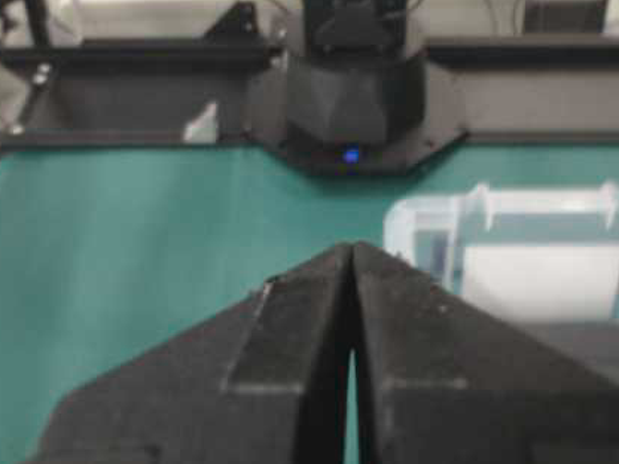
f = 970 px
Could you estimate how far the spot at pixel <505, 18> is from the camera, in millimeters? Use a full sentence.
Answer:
The distance from the camera to the spot at pixel <505, 18> is 1161 millimeters.
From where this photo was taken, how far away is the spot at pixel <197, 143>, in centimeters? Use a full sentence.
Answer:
The depth of the spot at pixel <197, 143> is 85.3 centimeters.
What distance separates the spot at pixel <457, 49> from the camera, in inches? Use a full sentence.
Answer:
From the lens, the spot at pixel <457, 49> is about 37.2 inches away.
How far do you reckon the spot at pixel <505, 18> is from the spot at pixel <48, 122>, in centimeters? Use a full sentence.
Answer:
A string stretched from the spot at pixel <505, 18> to the spot at pixel <48, 122> would measure 56.6 centimeters.
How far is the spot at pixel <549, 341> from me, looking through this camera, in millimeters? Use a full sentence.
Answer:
The range from the camera to the spot at pixel <549, 341> is 545 millimeters.
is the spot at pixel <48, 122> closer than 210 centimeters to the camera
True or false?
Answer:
true
